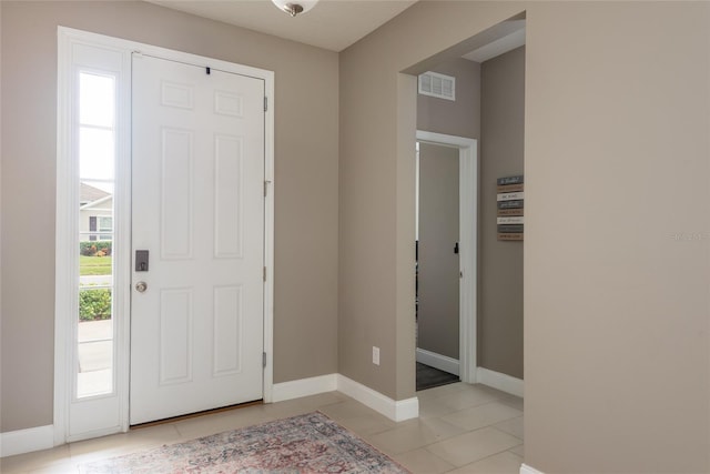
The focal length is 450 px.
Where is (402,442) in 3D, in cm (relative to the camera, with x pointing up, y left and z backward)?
(-127, -29, -276)

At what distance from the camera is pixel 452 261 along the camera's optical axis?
4277mm

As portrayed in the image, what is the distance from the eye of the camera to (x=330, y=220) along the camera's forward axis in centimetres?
374

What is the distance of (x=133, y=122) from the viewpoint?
9.61 feet

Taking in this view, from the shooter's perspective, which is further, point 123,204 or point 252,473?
point 123,204

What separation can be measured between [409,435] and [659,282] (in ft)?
5.82

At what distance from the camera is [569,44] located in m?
2.07

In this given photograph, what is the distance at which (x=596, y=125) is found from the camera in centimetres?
196

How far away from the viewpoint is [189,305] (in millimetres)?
3125

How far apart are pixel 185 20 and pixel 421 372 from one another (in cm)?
355

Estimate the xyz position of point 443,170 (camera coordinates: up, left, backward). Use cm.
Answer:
(65, -86, -436)

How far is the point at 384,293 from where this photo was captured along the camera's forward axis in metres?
3.26

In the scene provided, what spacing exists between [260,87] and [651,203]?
2.70 meters

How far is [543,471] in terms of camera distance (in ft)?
7.13

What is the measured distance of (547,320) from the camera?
7.06ft

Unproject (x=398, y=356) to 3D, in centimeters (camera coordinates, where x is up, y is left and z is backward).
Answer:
(-84, -31, -314)

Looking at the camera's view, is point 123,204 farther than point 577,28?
Yes

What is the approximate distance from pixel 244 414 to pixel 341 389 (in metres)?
0.85

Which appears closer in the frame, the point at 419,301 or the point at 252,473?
the point at 252,473

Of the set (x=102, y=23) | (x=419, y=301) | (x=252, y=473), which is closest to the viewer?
(x=252, y=473)

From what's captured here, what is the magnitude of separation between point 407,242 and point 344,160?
979mm

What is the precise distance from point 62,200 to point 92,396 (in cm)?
123

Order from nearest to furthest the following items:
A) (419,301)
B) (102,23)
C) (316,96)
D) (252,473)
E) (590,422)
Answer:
(590,422) → (252,473) → (102,23) → (316,96) → (419,301)
